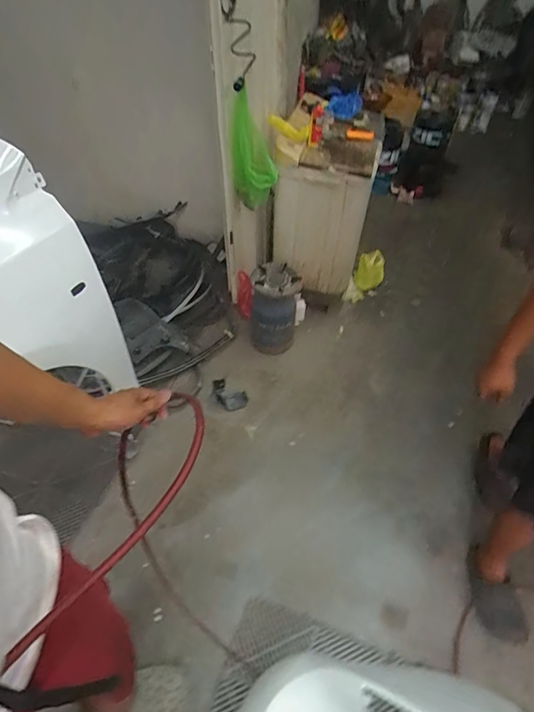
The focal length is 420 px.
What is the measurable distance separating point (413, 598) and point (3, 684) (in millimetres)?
1147

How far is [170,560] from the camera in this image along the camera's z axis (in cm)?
132.1

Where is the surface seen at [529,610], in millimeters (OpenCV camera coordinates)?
(782, 758, 1246)

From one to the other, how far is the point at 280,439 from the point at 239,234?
849mm

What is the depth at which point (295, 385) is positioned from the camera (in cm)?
184.5

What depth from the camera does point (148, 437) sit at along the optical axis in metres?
1.497

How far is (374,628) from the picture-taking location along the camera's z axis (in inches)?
46.96

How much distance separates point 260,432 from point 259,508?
0.301 metres

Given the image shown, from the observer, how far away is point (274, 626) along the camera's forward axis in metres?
1.196

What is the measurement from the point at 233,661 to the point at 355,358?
1.281m

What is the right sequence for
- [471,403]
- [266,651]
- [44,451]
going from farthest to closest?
[471,403], [44,451], [266,651]

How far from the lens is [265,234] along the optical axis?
1773mm

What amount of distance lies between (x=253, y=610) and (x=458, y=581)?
0.625 metres

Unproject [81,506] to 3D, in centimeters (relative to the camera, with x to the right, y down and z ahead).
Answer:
(-61.1, 49.6, 137.4)

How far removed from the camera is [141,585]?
1.267m

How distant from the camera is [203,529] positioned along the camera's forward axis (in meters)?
1.380

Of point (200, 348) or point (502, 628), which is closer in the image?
point (502, 628)

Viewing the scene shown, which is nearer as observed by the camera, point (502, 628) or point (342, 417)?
point (502, 628)

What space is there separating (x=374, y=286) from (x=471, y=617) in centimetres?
148.4

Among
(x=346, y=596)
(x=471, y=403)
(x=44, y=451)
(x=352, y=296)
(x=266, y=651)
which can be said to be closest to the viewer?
(x=266, y=651)

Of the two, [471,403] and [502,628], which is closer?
[502,628]

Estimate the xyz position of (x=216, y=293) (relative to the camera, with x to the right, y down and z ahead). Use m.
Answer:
(-0.261, -0.322, 2.137)

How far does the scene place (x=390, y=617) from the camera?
3.976ft
